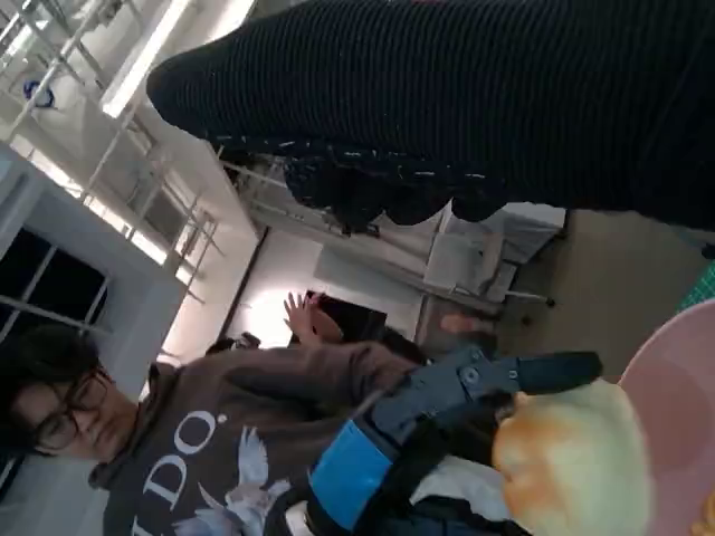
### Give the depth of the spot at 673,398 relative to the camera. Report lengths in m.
0.295 m

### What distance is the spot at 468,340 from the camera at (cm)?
400.6 cm

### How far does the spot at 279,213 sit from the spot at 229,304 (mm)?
1055 mm

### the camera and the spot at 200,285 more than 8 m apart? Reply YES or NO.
NO

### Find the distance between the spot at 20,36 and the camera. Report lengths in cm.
237.5 cm

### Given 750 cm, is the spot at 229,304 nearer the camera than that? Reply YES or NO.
YES

